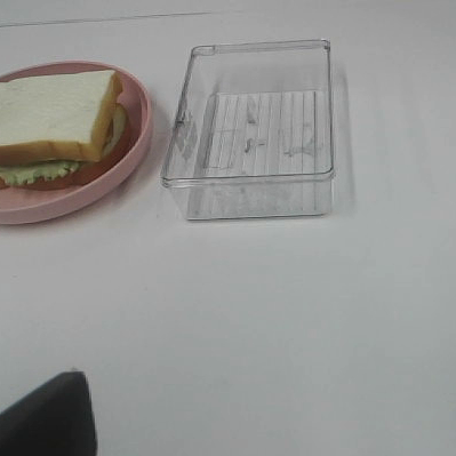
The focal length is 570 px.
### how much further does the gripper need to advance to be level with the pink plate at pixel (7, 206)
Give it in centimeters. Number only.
36.2

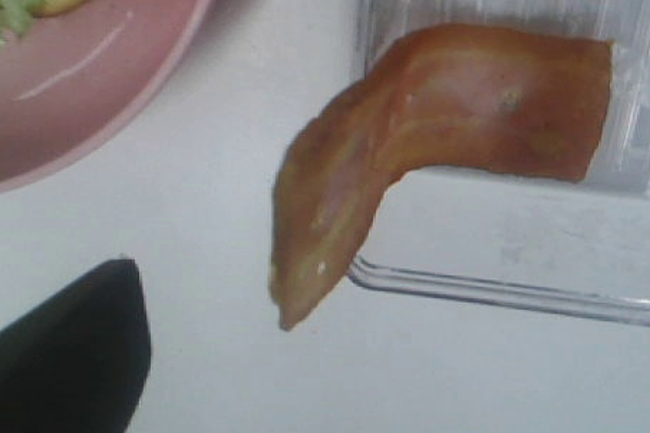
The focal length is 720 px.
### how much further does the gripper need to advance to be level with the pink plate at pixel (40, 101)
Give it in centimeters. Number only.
9.3

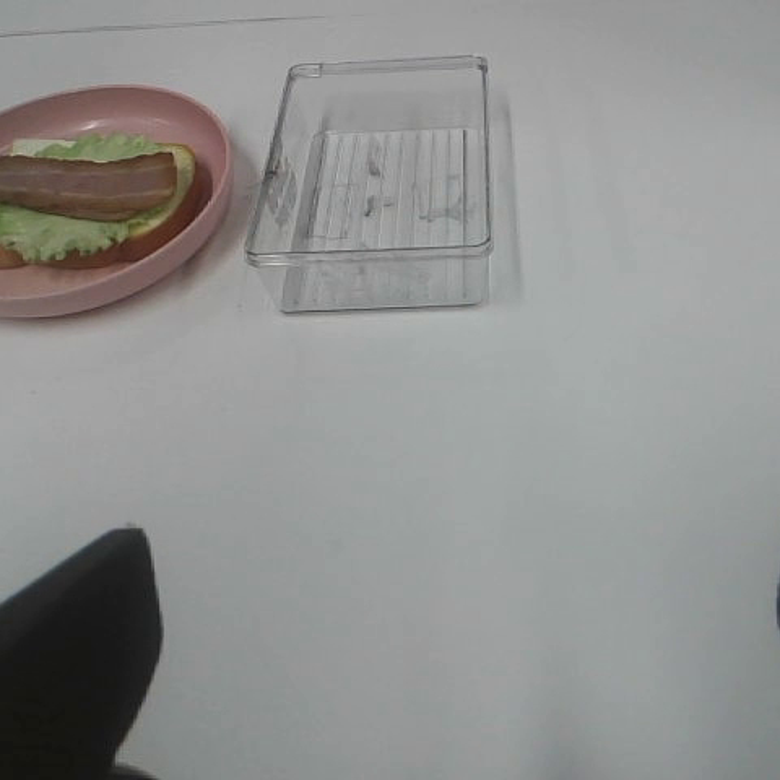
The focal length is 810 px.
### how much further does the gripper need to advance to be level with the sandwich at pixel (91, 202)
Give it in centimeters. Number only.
37.4

